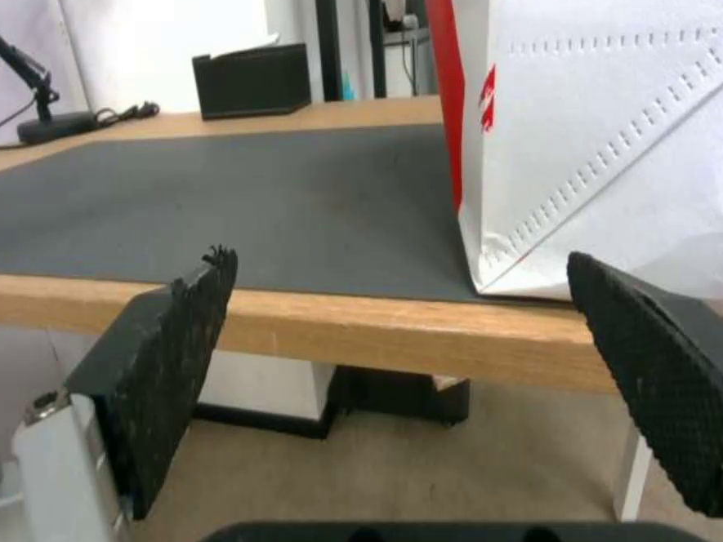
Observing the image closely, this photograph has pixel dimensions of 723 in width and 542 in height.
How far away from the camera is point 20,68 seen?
84.8cm

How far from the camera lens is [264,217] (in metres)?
0.370

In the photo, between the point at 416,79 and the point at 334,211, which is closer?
the point at 334,211

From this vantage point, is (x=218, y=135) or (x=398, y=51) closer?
(x=218, y=135)

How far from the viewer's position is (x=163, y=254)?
1.100 ft

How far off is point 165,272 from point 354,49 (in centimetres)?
128.0

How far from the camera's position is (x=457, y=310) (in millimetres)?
235

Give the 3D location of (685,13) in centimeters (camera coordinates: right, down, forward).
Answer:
(13.8, -8.2, 16.3)

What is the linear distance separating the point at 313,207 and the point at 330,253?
0.082m

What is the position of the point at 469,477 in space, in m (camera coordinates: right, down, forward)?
(0.293, 0.419, 1.075)

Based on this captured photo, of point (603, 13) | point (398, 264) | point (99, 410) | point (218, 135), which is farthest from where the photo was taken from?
point (218, 135)

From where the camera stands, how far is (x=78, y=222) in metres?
0.415

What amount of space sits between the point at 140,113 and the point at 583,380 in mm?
1050

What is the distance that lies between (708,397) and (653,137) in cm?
14.2

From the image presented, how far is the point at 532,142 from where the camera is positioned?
0.650ft

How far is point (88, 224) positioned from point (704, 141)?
0.492 meters

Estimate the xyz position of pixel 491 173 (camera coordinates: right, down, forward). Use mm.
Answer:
(70, -40, 212)

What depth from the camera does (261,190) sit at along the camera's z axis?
43.0 cm

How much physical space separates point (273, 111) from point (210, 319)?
29.01 inches

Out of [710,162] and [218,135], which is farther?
[218,135]

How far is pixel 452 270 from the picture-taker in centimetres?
26.6

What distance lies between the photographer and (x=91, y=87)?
3.417 ft

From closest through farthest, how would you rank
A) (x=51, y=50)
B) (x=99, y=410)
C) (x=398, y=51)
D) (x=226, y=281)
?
1. (x=99, y=410)
2. (x=226, y=281)
3. (x=51, y=50)
4. (x=398, y=51)
